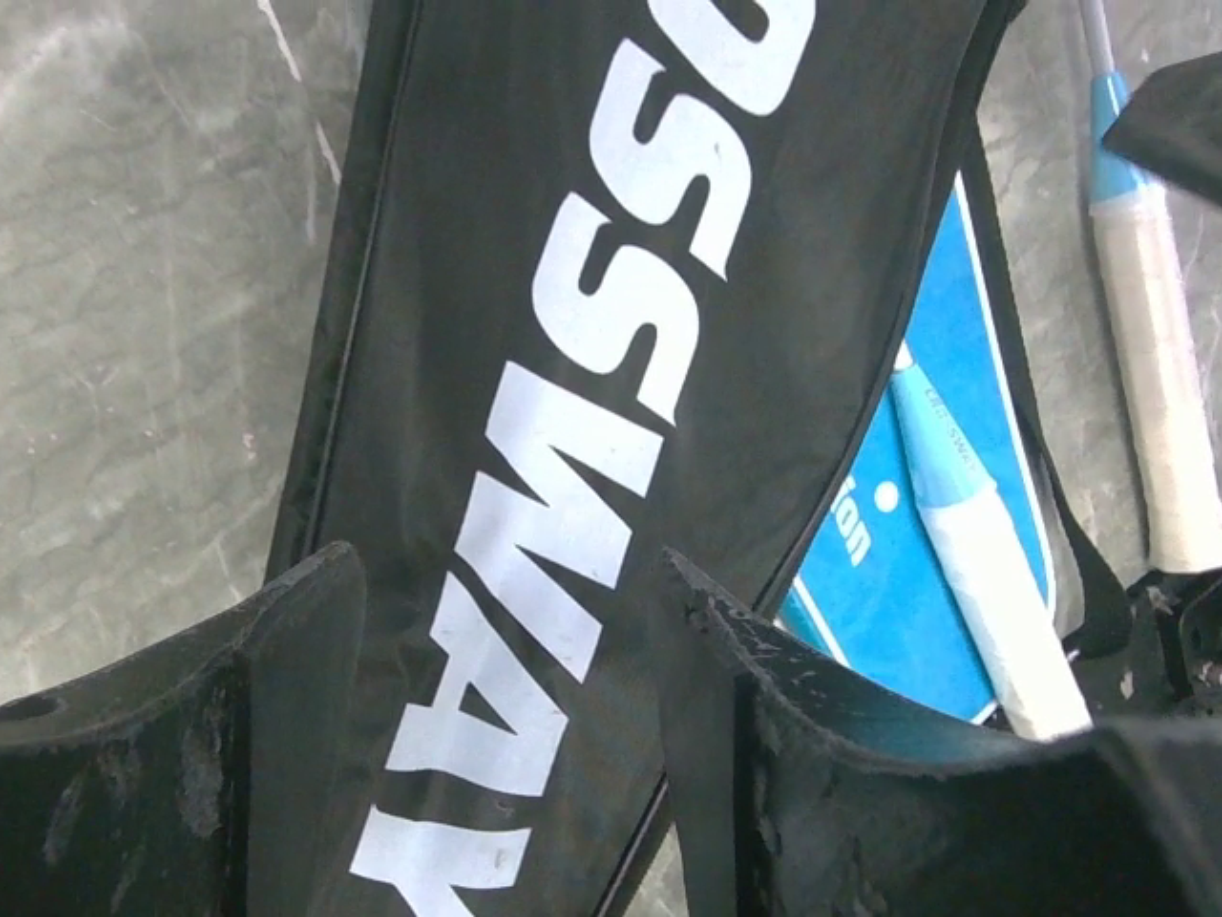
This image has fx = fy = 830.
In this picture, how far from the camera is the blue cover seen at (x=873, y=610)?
Around 27.7cm.
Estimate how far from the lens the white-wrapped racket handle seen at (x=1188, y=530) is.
Around 34.0cm.
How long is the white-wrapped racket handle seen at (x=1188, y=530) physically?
Around 15.8cm.
